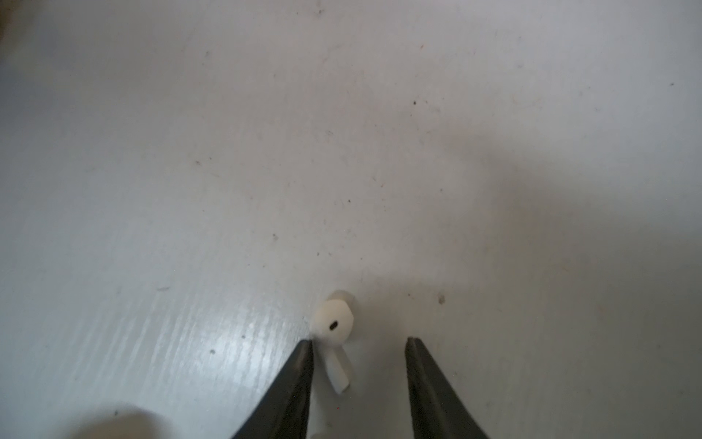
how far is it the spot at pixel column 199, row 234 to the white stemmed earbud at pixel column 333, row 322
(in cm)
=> 6.5
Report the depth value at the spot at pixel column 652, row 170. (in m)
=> 0.112
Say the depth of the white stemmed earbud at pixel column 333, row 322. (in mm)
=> 101
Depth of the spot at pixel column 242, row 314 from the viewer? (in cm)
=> 10.0
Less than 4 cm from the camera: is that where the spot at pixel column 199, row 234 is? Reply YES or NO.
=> NO
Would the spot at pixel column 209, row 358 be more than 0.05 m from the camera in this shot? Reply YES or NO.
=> YES
